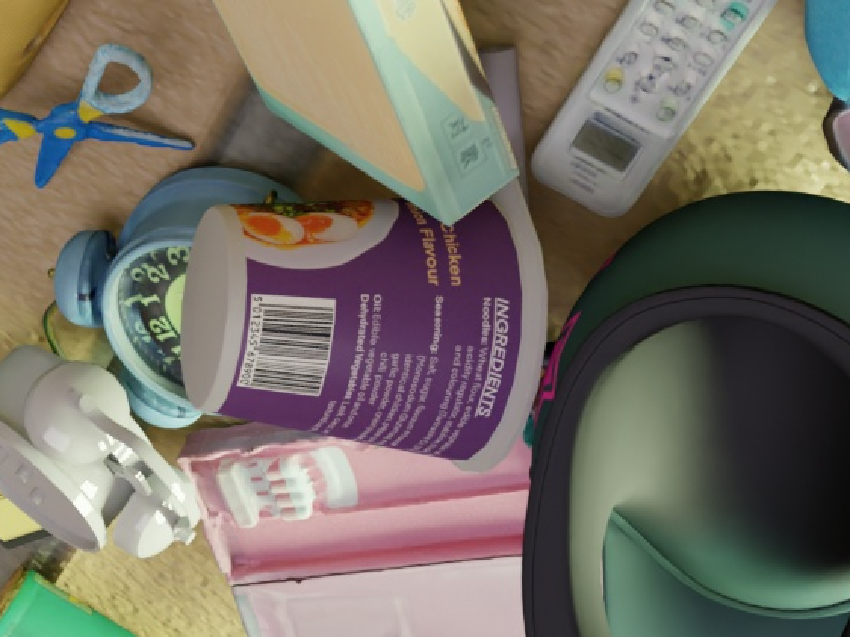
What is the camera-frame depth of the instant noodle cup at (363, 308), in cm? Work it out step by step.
Opposite edges: (179, 325), (545, 325)
True size across the view ≈ 15.1 cm
Apparent size = 545 - 179 = 366 px
Focal length ≈ 1390 px
Depth = focal length × true size / apparent size = 1390 × 15.1 / 366 = 57.3 cm
